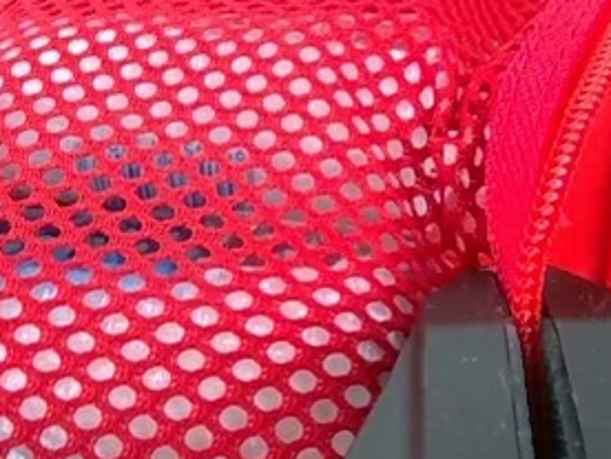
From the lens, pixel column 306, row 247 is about 10.3 centimeters away.
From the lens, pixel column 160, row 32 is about 12.4 centimeters away.
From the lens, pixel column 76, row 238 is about 10.7 centimeters away.
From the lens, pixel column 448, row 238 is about 10.2 centimeters away.
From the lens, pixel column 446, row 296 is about 8.4 centimeters away.
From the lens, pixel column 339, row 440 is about 8.9 centimeters away.
